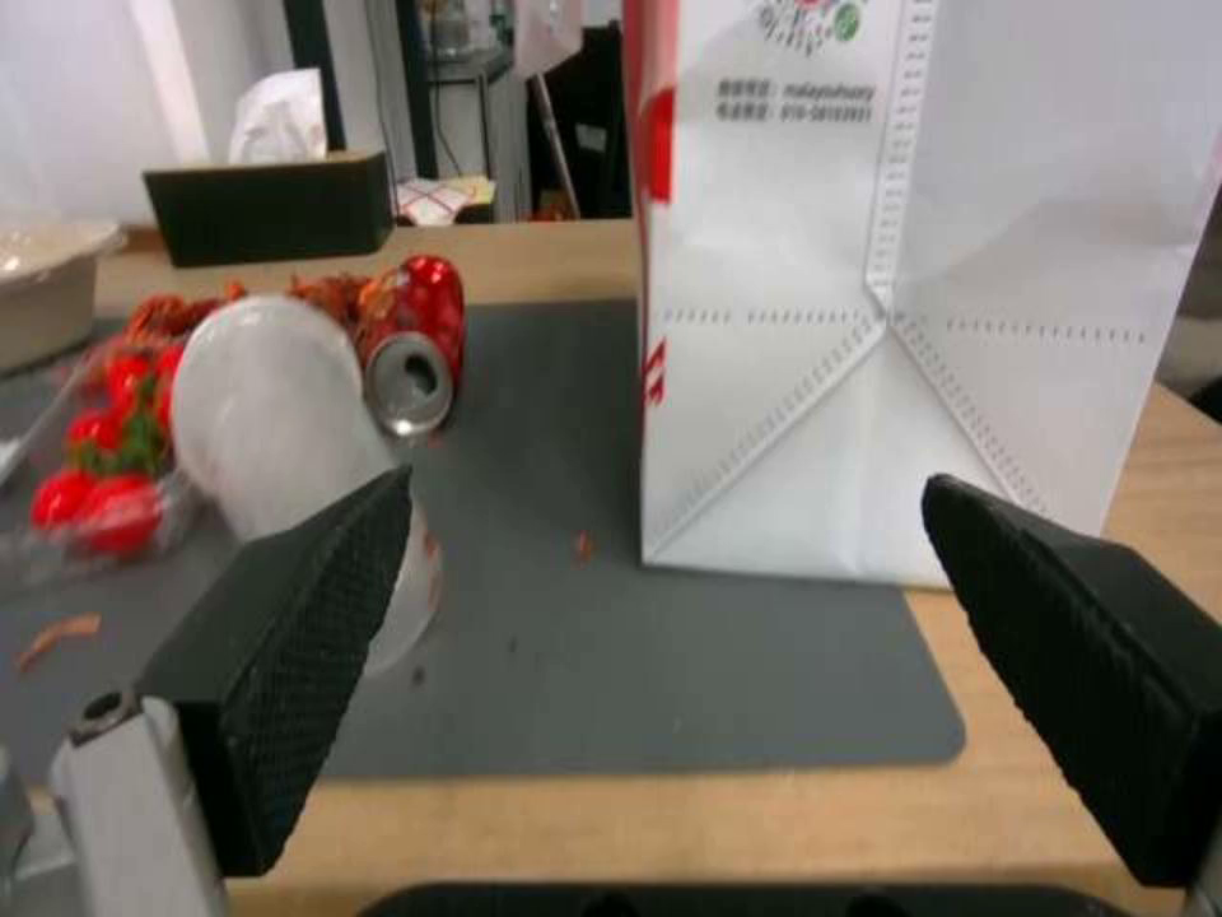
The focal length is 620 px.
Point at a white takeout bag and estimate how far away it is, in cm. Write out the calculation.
Pixel: (915, 317)
Edges: (640, 292), (1181, 292)
Apparent size = 1181 - 640 = 541 px
Physical size ≈ 19.7 cm
Distance from the camera = focal length * physical size / apparent size = 620 * 19.7 / 541 = 22.6 cm
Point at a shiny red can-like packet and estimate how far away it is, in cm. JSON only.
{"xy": [415, 334], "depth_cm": 40.7}
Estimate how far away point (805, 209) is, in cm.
23.4
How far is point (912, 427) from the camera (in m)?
0.26
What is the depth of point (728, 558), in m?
0.29
